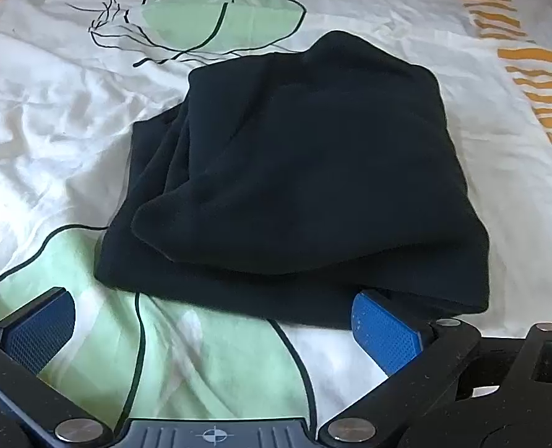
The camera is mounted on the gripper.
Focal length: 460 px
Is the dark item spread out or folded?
It is folded into a rough bundle.
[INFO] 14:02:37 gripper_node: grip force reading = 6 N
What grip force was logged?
6 N
I'd like the distance from the camera to the spot at (431, 60). Measure in millimeters. A rough figure will do. Number only.
499
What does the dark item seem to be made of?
Fabric
Checking: how far is the dark navy garment at (299, 179) from my camera right now, in millimeters? A rough figure will do. Number only.
258
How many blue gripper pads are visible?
Two pads
Compute the depth of the spot at (29, 25) in camera coordinates. Measure in millimeters. A rough figure will do. Number only.
487
Which has more distance from the camera: the spot at (208, 355) or the white duvet at (2, 122)?
white duvet at (2, 122)
